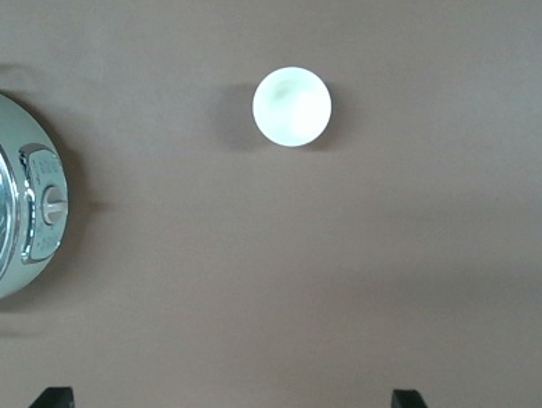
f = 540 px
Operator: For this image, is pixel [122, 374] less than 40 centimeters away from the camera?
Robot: No
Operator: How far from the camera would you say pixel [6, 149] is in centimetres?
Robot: 50.3 centimeters
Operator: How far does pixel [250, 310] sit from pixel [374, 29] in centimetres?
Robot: 35.3 centimeters
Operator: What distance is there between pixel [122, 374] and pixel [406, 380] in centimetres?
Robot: 34.7 centimeters
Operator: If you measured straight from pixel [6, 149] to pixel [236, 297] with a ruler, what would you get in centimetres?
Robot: 29.8 centimeters
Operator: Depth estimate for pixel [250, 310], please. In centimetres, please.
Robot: 64.2 centimeters
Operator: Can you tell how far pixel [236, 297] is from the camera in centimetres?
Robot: 64.0 centimeters
